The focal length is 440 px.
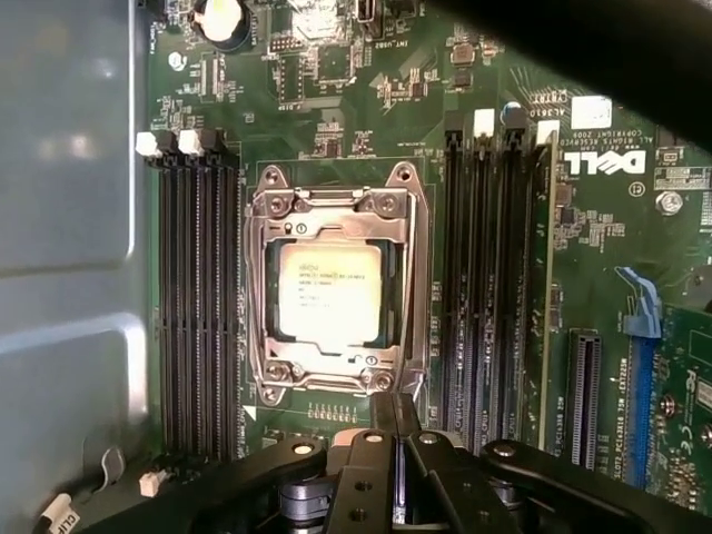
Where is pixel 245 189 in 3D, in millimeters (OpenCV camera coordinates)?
(-48, -35, 188)

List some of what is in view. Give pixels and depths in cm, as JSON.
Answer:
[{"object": "cpu", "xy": [330, 292], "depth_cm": 17.3}]

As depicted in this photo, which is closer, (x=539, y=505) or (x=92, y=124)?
(x=539, y=505)

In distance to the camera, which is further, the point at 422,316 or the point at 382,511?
the point at 422,316

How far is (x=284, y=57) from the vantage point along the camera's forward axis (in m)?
0.18

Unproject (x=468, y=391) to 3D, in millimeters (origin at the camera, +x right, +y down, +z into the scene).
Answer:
(43, 46, 169)

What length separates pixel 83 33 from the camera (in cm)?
16.9

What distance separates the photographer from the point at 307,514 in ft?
0.34

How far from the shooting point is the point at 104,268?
0.18 metres

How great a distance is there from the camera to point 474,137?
15.3 centimetres

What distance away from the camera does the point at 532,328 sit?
0.16 m

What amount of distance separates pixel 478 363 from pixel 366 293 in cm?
5.0

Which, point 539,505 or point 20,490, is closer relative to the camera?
point 539,505

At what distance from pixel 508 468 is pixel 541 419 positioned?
0.07 m

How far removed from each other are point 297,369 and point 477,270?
84 mm

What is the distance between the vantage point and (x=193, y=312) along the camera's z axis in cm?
19.5

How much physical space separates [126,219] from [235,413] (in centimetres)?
9.8

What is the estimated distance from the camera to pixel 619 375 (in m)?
0.16
